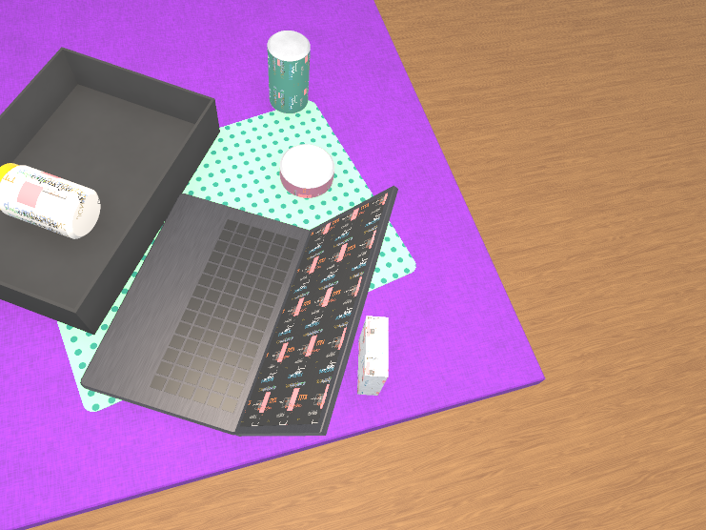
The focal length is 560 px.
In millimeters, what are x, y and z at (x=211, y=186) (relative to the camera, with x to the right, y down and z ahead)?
(-220, -122, 862)

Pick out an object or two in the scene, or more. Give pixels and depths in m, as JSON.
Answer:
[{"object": "box", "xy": [373, 356], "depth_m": 0.671}, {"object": "laptop", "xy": [243, 317], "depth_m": 0.753}, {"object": "can", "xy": [307, 171], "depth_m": 0.851}]

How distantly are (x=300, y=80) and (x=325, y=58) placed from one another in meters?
0.162

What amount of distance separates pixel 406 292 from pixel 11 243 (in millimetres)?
563

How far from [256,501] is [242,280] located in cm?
91.8

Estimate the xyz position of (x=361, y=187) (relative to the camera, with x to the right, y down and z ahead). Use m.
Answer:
(0.014, -0.124, 0.890)

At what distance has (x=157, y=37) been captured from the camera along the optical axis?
3.280 ft

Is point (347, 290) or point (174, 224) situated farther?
point (174, 224)

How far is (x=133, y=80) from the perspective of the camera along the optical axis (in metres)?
0.869

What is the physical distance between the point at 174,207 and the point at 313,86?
1.120ft

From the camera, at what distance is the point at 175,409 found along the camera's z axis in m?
0.689

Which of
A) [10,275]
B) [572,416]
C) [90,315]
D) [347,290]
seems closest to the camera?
[347,290]

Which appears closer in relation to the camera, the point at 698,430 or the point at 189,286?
the point at 189,286

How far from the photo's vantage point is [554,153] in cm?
214.0

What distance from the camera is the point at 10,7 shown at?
0.998 meters

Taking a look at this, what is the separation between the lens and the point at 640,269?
1934 millimetres

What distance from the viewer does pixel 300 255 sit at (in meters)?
0.807

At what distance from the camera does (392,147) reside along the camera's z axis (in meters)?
0.937
